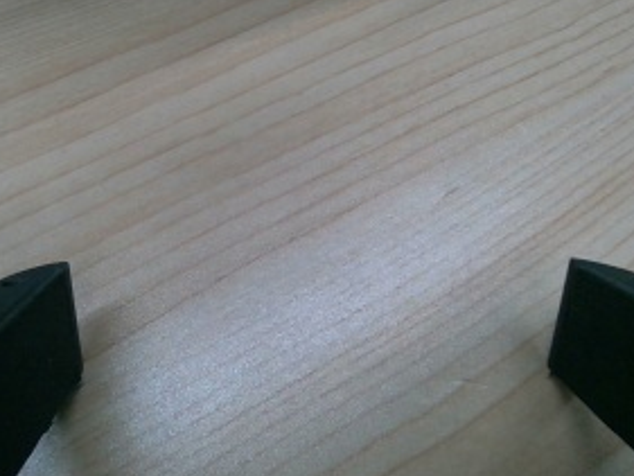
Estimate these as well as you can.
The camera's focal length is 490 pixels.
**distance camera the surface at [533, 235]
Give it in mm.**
146mm

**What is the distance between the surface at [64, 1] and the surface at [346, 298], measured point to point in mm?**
156mm

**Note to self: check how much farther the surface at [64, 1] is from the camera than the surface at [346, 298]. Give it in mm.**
47mm

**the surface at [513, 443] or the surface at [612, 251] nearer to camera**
The surface at [513, 443]

